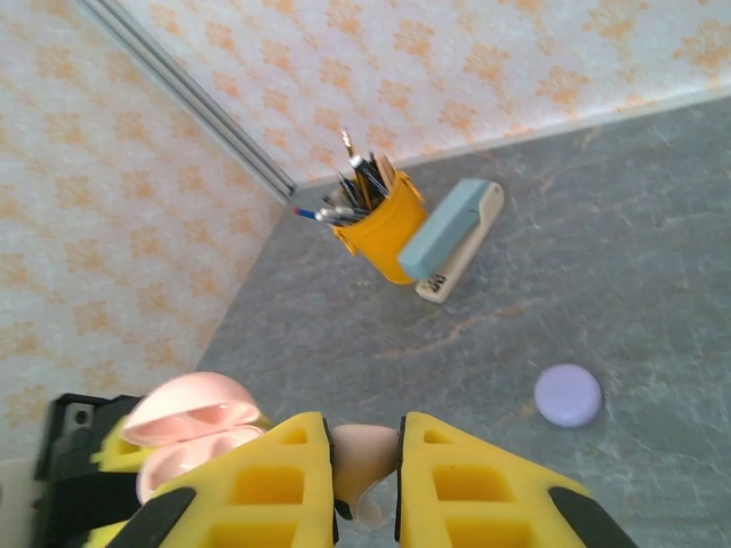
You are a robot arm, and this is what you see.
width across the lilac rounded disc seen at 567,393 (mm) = 48
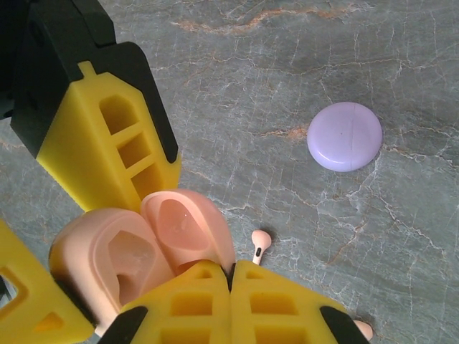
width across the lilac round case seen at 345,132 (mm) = 48
